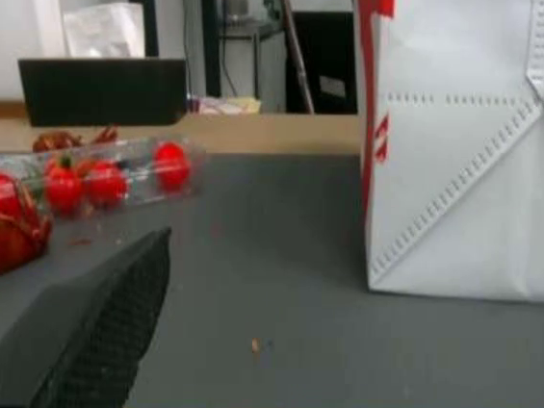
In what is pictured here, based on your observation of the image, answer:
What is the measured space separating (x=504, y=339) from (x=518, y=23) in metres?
0.13

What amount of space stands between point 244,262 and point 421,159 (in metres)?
0.14

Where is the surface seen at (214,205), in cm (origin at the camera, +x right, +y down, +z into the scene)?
(-5.3, 0.1, 45.2)

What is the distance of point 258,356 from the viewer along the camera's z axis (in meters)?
0.25

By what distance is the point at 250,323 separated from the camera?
27.7 centimetres

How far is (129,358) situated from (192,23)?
1.40 meters

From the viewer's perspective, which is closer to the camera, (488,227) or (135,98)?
(488,227)

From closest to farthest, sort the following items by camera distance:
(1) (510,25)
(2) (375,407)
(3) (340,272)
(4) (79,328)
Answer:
(4) (79,328), (2) (375,407), (1) (510,25), (3) (340,272)

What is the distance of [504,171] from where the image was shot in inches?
10.25

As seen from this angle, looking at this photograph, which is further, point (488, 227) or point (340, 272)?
point (340, 272)

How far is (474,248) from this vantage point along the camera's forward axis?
27.5cm

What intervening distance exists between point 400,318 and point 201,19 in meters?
1.28

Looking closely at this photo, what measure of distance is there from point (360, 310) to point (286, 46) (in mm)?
2618

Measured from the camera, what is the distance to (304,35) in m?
2.78

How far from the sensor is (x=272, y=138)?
2.208 ft

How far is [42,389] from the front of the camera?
7.3 centimetres

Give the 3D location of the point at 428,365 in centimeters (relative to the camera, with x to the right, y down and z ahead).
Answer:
(8.3, 6.3, 23.3)

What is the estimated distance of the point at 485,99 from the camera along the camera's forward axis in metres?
0.25

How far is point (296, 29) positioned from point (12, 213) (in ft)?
8.57

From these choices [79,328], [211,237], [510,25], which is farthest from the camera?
[211,237]

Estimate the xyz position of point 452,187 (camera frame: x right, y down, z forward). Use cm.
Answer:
(10.9, -0.8, 26.8)

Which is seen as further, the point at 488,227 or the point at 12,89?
the point at 12,89

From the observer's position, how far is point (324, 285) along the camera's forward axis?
31.2 cm
